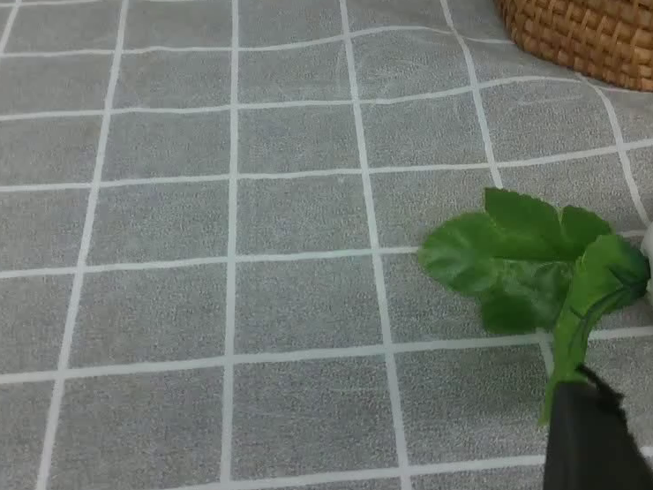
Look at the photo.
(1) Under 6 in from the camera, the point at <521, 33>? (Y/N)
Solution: N
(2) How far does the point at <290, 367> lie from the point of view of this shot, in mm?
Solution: The point at <290, 367> sits about 243 mm away.
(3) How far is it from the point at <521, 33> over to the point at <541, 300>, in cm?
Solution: I get 15.9 cm.
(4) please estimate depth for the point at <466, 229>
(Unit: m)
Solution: 0.251 m or so.
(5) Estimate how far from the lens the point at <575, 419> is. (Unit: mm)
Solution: It's roughly 98 mm from the lens.
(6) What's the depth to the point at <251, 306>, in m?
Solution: 0.259 m from the camera.
